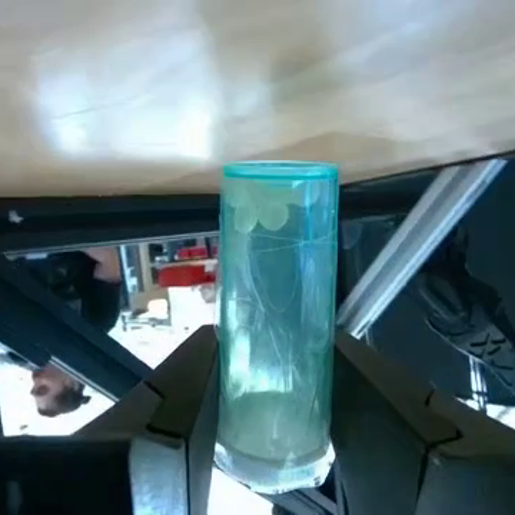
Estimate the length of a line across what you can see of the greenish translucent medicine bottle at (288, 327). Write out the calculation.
Physical span ~ 2.2 cm
Opposite edges: (220, 326), (334, 328)
Apparent span = sqrt((334 - 220)**2 + (328 - 326)**2) = 114 px
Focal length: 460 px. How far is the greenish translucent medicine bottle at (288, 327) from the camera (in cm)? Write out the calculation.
Distance = focal length * physical span / apparent span = 460 * 2.2 / 114 = 8.9 cm
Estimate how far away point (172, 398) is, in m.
0.07
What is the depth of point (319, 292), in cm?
8.4
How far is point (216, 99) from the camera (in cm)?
8.0
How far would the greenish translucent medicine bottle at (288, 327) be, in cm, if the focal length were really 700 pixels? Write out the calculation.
Distance = focal length * physical span / apparent span = 700 * 2.2 / 114 = 13.5 cm
